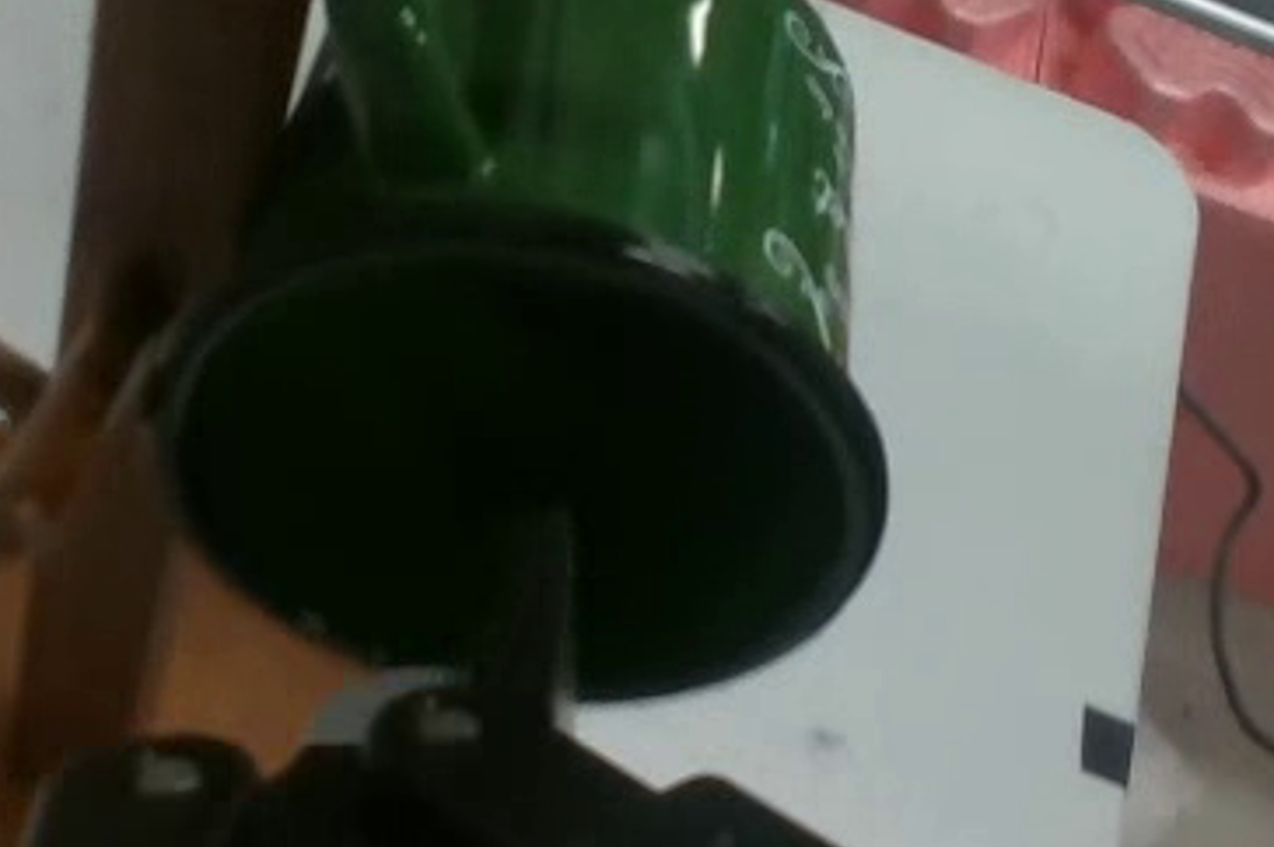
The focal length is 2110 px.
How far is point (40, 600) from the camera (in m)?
0.38
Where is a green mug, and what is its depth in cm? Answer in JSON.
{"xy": [621, 257], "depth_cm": 22.8}
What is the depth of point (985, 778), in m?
0.51
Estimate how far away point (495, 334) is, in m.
0.28
